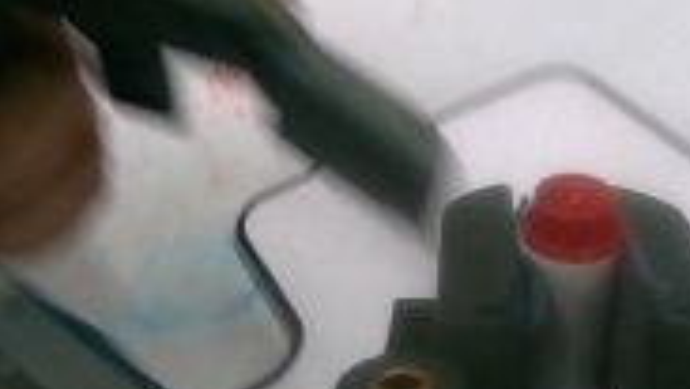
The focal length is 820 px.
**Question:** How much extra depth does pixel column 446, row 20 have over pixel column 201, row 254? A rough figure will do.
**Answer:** ~9 centimeters.

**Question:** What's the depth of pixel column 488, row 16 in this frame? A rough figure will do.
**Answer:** ~40 centimeters.

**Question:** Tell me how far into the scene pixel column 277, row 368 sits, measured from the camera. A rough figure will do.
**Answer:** ~26 centimeters.

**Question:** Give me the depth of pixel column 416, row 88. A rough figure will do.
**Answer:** ~36 centimeters.

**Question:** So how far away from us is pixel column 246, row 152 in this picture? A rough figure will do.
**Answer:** ~35 centimeters.

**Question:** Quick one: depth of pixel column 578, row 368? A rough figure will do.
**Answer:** ~9 centimeters.

